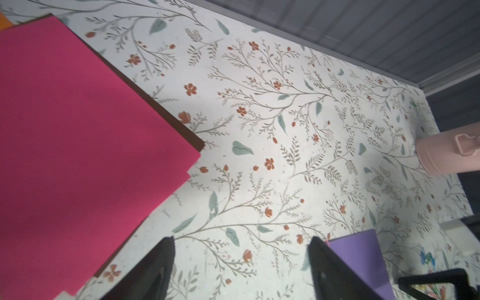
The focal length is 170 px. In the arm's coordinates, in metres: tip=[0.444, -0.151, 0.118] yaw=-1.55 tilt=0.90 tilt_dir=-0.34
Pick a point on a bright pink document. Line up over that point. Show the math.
Bright pink document: pixel (95, 159)
Where the gripper would land: (202, 231)
Error right in the image ≈ -0.108 m
Error up in the image ≈ 0.062 m
Image right, in the arm's axes = (cos(yaw), sin(yaw)) = (cos(-1.55), sin(-1.55)) = (0.021, -1.000)
Image up, in the arm's axes = (-sin(yaw), cos(yaw)) = (1.000, 0.021)
Move = error right * image right + error up * image up = -0.108 * (0.021, -1.000) + 0.062 * (1.000, 0.021) = (0.060, 0.109) m
Target = tip + move = (0.444, -0.151) + (0.060, 0.109) = (0.504, -0.042) m
Length of the move = sqrt(0.060^2 + 0.109^2) = 0.124 m
Lined up already (within 0.02 m)? 0.124 >= 0.02, so no
